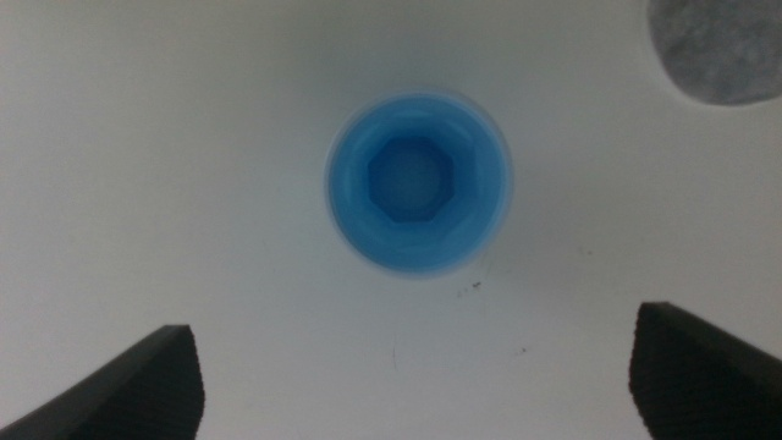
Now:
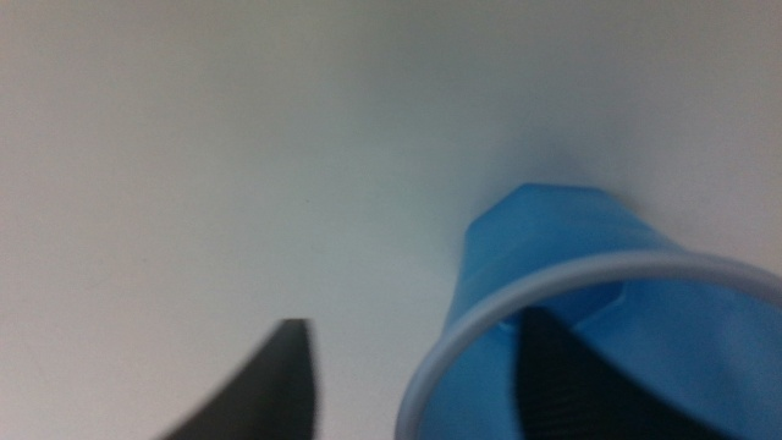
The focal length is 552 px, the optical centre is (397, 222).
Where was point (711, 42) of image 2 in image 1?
[470, 55]
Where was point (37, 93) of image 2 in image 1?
[122, 115]
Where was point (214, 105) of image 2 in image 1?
[225, 111]
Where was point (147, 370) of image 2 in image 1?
[178, 291]
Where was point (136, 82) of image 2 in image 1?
[181, 103]
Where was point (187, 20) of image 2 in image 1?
[211, 68]
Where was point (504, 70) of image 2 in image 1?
[375, 77]
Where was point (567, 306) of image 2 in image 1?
[429, 203]
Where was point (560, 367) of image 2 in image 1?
on the gripper
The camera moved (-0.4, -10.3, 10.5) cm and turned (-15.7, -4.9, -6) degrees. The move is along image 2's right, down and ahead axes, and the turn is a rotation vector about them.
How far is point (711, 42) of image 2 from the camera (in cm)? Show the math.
Match in image 1: (470, 55)
Lens distortion: small
Without the rotation = (470, 55) rotated by (15.7, 4.9, 6) degrees = (561, -122)
Shift in y = -122 - 42 = -164 px
Pixels from centre = -122 - 222 = -344 px
Depth = (focal length * move down - pixels from centre * move ahead) / shift = (552 * (-10.3) - (-344) * 10.5) / (-164) = (-5685.6 - (-3612)) / (-164) = -2073.6 / (-164) = 12.6 cm
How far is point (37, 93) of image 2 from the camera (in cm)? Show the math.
Match in image 1: (122, 115)
Lens distortion: small
Without the rotation = (122, 115) rotated by (15.7, 4.9, 6) degrees = (176, -76)
Shift in y = -76 - 93 = -169 px
Pixels from centre = -76 - 222 = -298 px
Depth = (focal length * move down - pixels from centre * move ahead) / shift = (552 * (-10.3) - (-298) * 10.5) / (-169) = (-5685.6 - (-3129)) / (-169) = -2556.6 / (-169) = 15.1 cm
